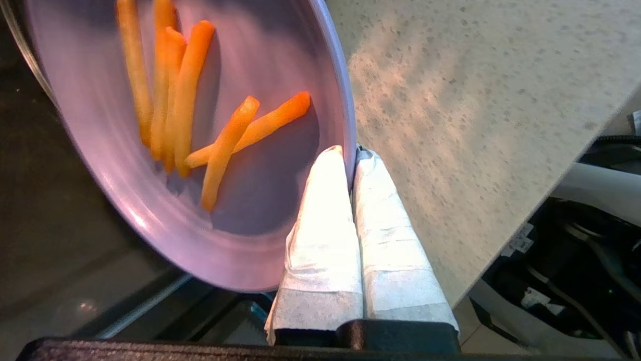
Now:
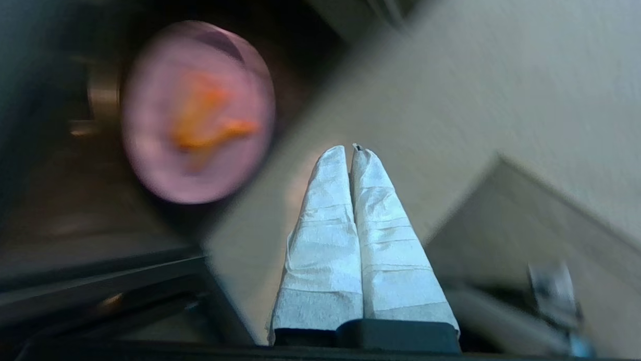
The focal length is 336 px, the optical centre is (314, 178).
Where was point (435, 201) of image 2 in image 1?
[583, 75]
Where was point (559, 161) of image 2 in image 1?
out of view
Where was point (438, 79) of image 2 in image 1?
out of view
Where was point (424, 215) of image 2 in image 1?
[564, 106]
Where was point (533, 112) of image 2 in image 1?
out of view
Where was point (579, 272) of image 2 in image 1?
out of view
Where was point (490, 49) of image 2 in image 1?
out of view
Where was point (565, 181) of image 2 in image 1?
out of view
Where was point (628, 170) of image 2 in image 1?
out of view
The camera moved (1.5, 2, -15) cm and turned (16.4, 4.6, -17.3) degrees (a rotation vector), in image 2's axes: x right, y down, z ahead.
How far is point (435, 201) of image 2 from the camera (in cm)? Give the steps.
Match in image 1: (583, 75)
Lens distortion: small
Without the rotation = (583, 75) rotated by (-16.4, -4.6, 17.3) degrees = (542, 250)
Disparity in x = 542 - 435 = 107 px
Pixels from centre = 542 - 314 = 228 px
Depth = (focal length * move right - pixels from centre * move ahead) / disparity = (336 * 1.5 - 228 * (-15)) / 107 = (504 - (-3420)) / 107 = 3924 / 107 = 36.7 cm
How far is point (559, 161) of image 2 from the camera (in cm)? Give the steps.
Match in image 1: out of view, so can't triangulate
Depth by eye: about 31.9 cm
